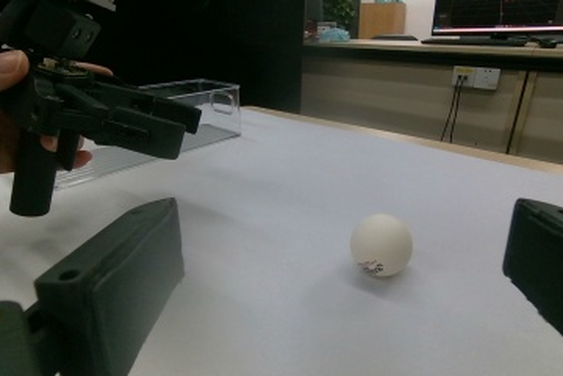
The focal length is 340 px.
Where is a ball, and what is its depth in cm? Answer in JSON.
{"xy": [382, 245], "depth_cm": 20.6}
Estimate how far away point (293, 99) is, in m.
1.452
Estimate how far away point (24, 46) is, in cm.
21.0
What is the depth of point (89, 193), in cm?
34.1
